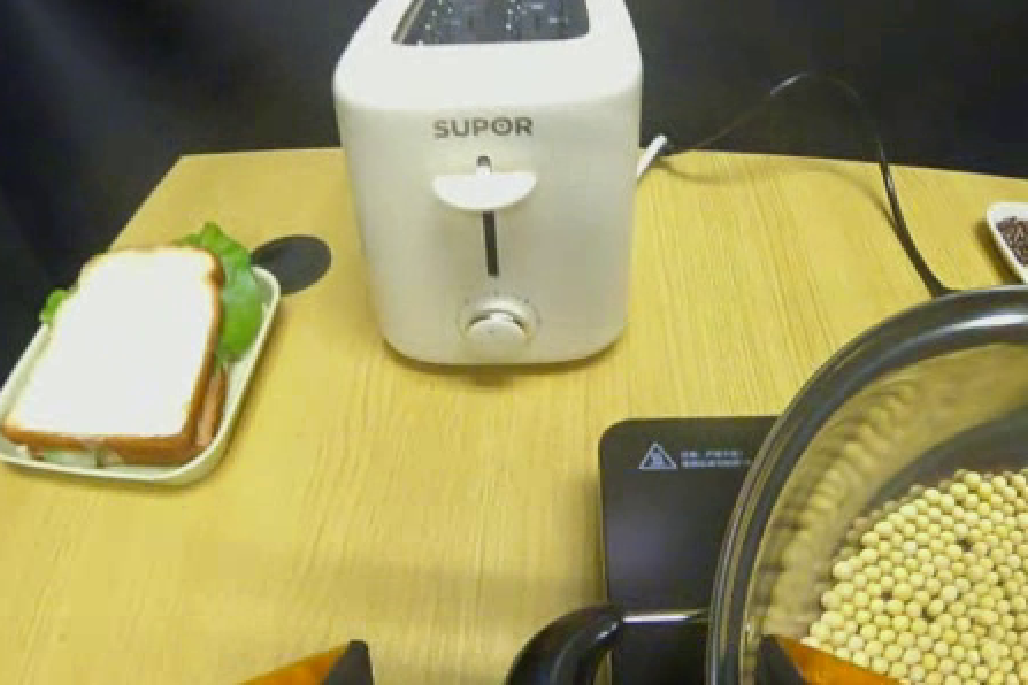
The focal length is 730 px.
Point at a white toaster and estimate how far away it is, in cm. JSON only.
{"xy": [488, 60], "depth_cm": 23.8}
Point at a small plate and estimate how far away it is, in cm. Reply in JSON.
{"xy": [81, 463], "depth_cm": 25.4}
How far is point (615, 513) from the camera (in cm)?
23.1
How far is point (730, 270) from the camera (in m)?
0.395
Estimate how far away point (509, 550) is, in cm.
26.2
